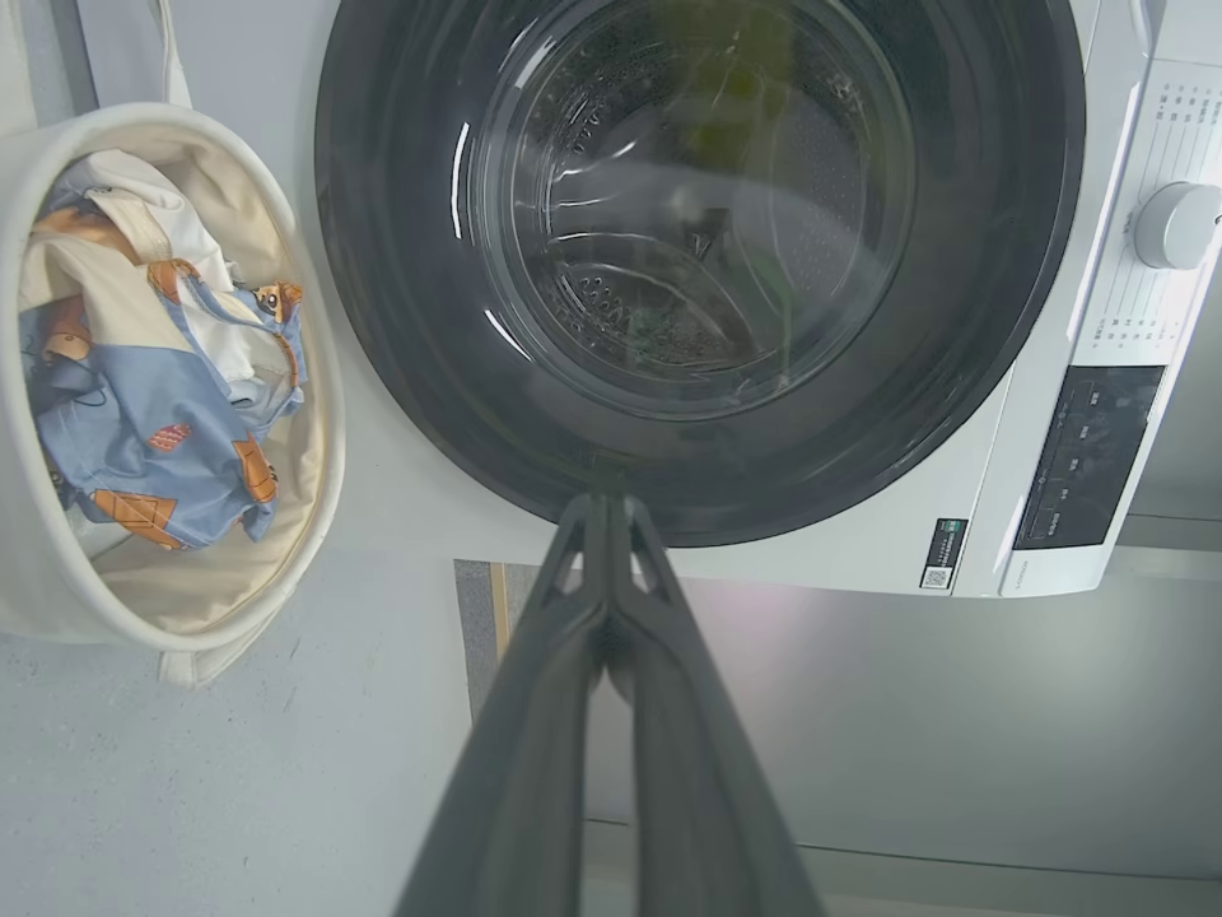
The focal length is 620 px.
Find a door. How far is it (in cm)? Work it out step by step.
Location: (959, 320)
Edges: (334, 273), (1055, 273)
Size in the image = 1055 − 334 = 721 px
Actual size ≈ 48.3 cm
Distance from the camera = focal length × actual size / size in the image = 620 × 48.3 / 721 = 41.5 cm
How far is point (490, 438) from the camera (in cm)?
47.9
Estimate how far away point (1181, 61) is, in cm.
35.8
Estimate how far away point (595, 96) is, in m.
0.44
